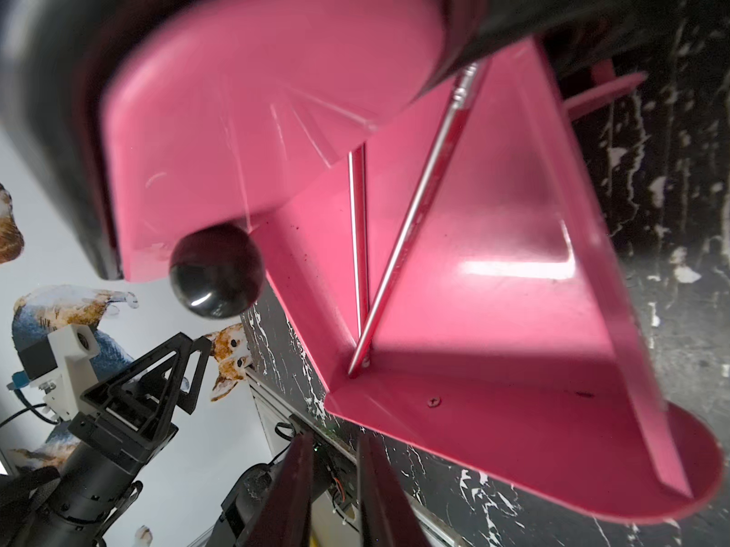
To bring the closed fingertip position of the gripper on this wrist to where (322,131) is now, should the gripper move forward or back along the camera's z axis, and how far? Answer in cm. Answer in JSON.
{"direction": "back", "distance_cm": 3.2}

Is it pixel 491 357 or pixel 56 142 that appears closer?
pixel 56 142

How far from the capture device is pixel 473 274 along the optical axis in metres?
0.131

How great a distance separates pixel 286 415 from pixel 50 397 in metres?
0.406

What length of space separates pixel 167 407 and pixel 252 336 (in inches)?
14.57

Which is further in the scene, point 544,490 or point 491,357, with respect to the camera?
point 491,357

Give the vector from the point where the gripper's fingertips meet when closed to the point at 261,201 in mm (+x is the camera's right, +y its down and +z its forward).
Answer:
(-21, -71, -9)

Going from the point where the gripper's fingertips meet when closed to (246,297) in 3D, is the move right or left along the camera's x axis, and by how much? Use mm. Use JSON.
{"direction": "left", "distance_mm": 30}

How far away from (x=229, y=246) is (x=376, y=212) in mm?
76

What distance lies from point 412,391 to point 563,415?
70 mm

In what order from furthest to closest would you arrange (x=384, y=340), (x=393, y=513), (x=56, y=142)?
(x=384, y=340)
(x=393, y=513)
(x=56, y=142)

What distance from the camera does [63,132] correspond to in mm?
41

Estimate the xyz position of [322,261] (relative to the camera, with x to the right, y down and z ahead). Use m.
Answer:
(-0.028, -0.007, 0.192)

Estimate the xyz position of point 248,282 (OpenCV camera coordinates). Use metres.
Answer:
(-0.038, 0.003, 0.096)

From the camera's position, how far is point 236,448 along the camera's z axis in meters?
0.700

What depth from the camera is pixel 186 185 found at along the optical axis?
0.199 feet

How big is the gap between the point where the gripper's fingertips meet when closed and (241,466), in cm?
78.4

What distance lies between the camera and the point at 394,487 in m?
0.072

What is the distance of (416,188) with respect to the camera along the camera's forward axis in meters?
0.128

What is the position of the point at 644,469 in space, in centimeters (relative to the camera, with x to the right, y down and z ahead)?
(7.7, 5.1, 9.3)

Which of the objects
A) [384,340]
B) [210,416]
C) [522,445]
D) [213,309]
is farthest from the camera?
[210,416]

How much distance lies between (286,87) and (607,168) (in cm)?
15.3

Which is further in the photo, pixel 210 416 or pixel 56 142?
pixel 210 416

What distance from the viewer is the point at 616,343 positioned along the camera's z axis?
80mm

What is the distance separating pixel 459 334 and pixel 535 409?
0.039 m

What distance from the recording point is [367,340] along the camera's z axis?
18.7 cm

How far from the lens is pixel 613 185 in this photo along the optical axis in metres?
0.146
